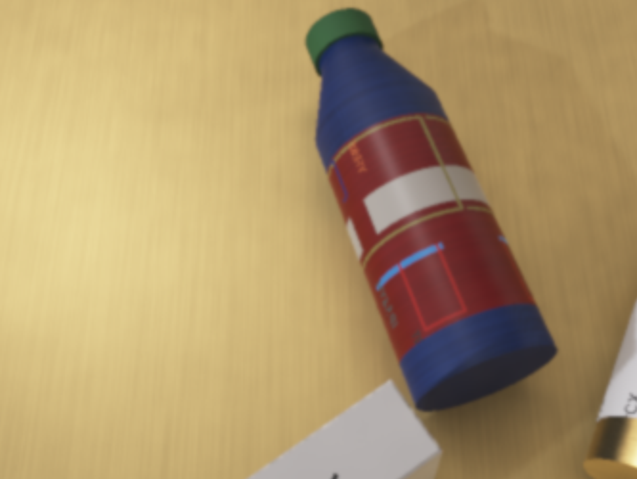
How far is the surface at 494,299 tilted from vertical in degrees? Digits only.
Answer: 73
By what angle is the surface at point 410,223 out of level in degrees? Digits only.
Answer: 19
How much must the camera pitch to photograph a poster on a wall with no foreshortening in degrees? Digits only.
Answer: 64
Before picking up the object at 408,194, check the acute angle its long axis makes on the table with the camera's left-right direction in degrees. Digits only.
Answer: 72
